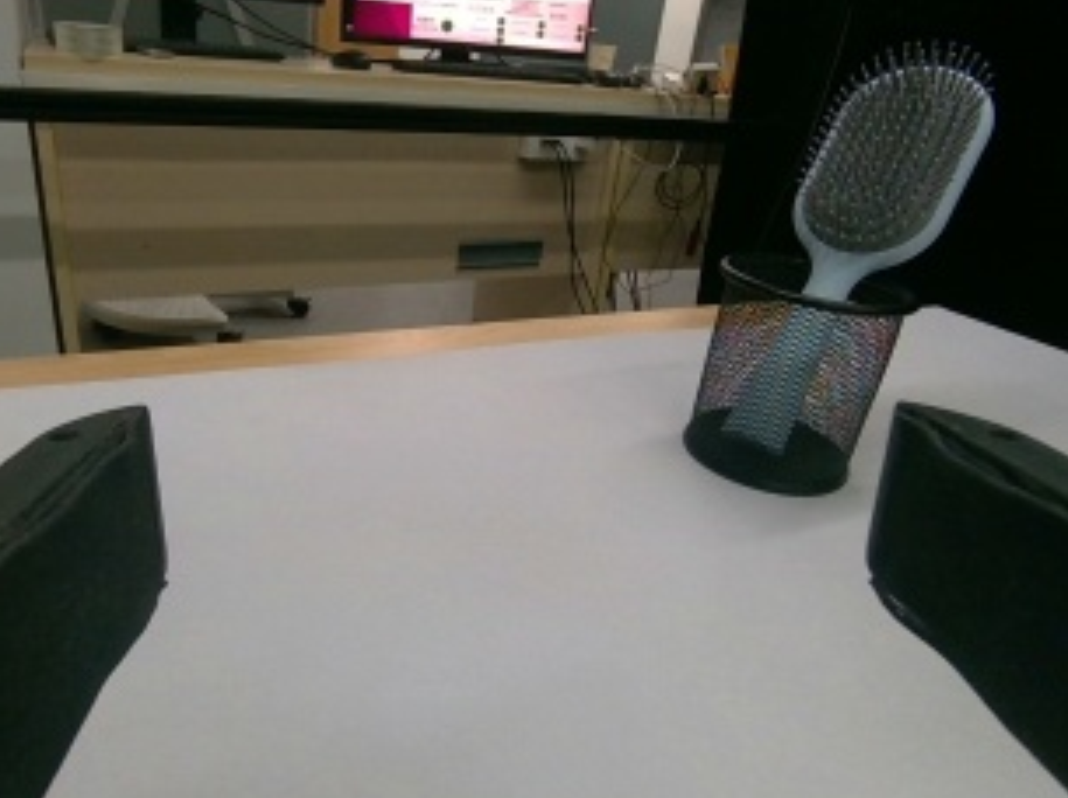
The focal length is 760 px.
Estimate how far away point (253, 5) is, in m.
1.775
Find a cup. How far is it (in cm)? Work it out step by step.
Location: (800, 348)
Edge pixels: (761, 489), (815, 297)
Size in pixels = √((815 - 761)² + (489 - 297)²) = 199 px
True size ≈ 9.7 cm
Distance from the camera = focal length × true size / size in pixels = 760 × 9.7 / 199 = 37.0 cm
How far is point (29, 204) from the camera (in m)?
1.247
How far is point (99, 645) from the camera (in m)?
0.077
